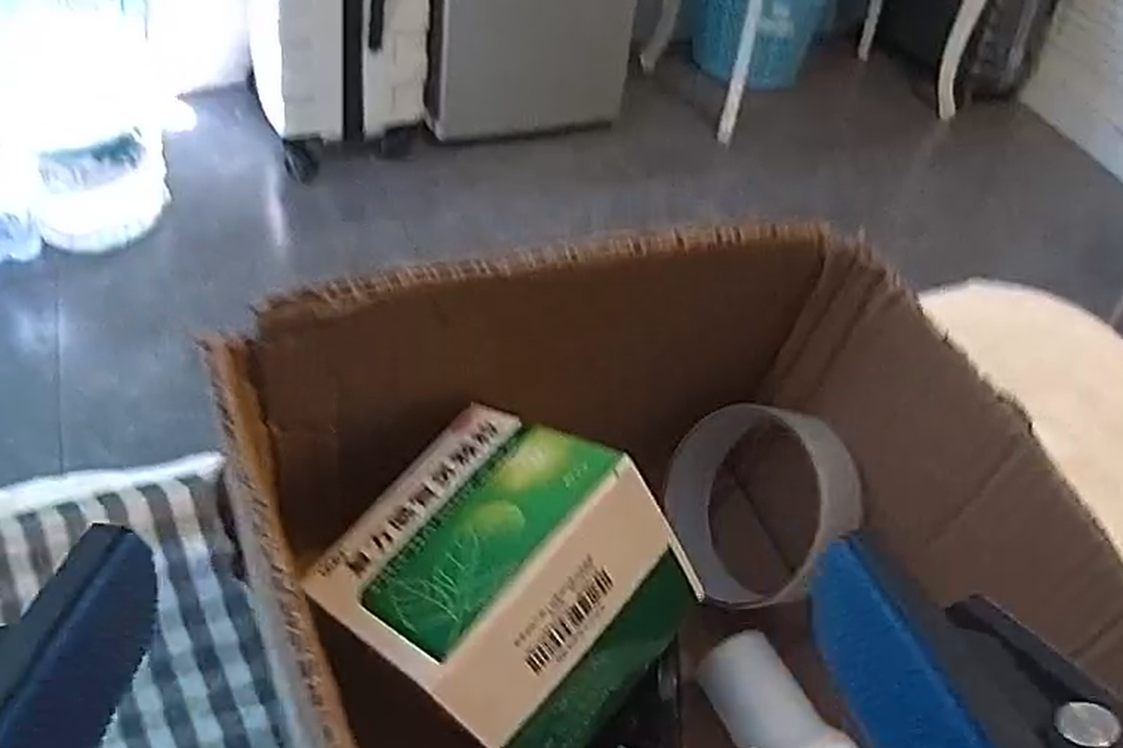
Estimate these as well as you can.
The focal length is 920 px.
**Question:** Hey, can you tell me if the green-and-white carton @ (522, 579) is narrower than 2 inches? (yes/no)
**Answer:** no

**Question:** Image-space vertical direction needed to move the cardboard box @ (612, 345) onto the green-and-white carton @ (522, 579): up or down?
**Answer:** down

